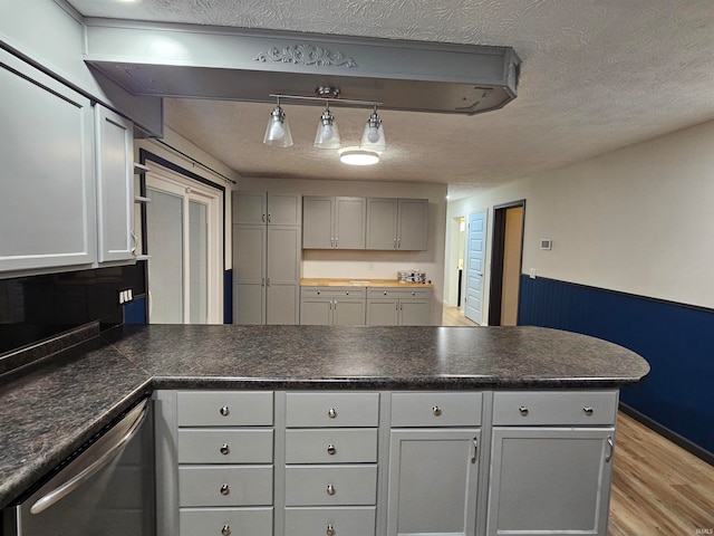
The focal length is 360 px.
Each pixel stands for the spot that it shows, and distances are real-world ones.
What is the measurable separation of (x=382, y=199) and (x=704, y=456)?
3909mm

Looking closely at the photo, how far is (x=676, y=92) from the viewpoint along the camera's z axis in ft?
6.65

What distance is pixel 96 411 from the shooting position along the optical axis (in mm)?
1109

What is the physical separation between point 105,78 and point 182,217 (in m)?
1.90

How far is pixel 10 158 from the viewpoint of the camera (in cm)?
112

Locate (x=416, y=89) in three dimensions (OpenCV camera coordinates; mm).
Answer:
(266, -794, 1597)

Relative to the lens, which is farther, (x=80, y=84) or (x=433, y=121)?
(x=433, y=121)

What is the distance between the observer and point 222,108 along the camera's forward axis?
2.39m

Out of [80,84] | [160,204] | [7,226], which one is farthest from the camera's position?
[160,204]

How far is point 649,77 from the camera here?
1859 millimetres

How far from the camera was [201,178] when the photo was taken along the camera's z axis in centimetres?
358

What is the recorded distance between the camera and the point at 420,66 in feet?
5.05

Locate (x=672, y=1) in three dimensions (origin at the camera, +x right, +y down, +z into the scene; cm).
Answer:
(115, -97, 130)

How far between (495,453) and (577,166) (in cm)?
344

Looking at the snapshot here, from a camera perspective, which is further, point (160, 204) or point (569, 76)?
point (160, 204)

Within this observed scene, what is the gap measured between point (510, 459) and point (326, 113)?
5.64ft

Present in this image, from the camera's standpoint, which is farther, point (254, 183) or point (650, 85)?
point (254, 183)

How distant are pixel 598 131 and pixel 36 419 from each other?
11.8ft

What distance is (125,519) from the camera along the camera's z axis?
1.27 m

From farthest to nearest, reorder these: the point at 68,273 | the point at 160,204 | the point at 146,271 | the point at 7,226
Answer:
1. the point at 160,204
2. the point at 146,271
3. the point at 68,273
4. the point at 7,226

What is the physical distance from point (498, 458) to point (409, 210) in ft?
12.5

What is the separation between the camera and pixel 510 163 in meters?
3.89

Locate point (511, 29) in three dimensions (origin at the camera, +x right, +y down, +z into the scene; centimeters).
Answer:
(63, -98, 147)
